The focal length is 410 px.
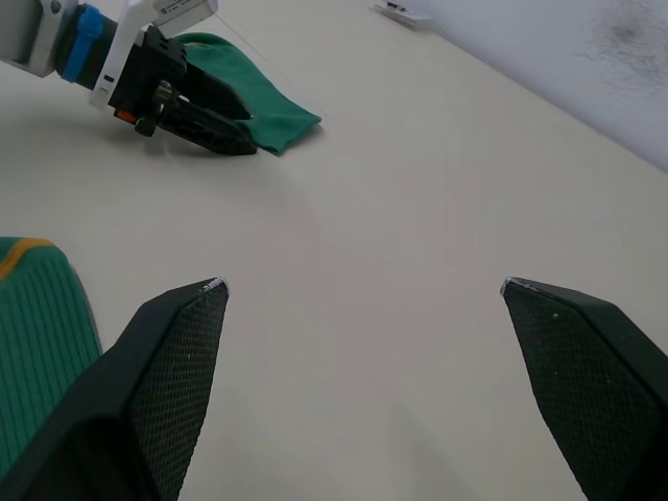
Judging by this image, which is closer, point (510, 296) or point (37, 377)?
point (510, 296)

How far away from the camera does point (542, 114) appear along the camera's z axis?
55.8cm

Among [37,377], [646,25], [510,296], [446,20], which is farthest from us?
[446,20]

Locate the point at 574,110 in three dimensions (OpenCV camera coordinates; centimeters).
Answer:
(35.4, -20.4, 59.2)

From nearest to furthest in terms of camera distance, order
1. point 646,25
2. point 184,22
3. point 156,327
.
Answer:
1. point 156,327
2. point 184,22
3. point 646,25

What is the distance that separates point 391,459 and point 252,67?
15.64 inches

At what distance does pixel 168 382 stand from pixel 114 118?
30.6 centimetres

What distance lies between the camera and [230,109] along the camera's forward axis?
32.6cm

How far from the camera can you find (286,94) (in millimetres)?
412

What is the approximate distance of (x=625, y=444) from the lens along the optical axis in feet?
0.202

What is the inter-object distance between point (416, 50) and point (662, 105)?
33.4 centimetres

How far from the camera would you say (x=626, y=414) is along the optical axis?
0.061 metres

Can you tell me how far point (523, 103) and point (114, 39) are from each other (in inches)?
20.45

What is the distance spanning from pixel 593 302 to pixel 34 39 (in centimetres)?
31.6

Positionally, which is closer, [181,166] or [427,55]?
[181,166]

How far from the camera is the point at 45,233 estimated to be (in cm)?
22.3

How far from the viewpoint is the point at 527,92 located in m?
0.613

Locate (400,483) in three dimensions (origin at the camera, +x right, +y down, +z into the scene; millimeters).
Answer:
(28, 98, 171)

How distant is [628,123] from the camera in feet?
1.786

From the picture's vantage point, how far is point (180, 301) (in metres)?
0.078

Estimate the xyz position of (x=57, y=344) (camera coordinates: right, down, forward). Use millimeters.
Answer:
(-120, 42, 177)

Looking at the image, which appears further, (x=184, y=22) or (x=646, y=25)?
(x=646, y=25)

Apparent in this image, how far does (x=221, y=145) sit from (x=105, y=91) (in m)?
0.081
